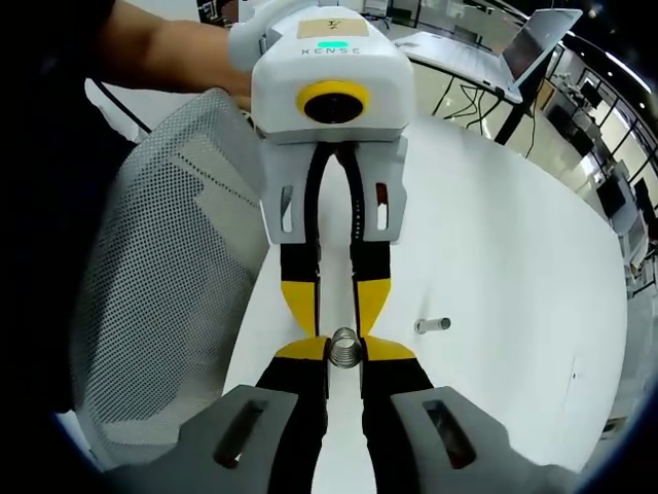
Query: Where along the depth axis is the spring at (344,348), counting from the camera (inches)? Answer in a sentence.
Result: From where the picture was taken, the spring at (344,348) is about 4.3in away.
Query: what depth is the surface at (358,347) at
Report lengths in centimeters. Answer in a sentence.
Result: The depth of the surface at (358,347) is 10.9cm.
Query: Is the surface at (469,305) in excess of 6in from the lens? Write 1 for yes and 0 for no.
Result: 1
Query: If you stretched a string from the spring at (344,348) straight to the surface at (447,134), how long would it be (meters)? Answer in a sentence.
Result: The distance from the spring at (344,348) to the surface at (447,134) is 0.428m.
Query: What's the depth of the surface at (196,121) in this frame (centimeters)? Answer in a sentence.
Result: The surface at (196,121) has a depth from the camera of 15.2cm.
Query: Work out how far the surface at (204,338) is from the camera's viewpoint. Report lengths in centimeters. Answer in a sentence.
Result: The estimated depth of the surface at (204,338) from the camera is 20.7cm.
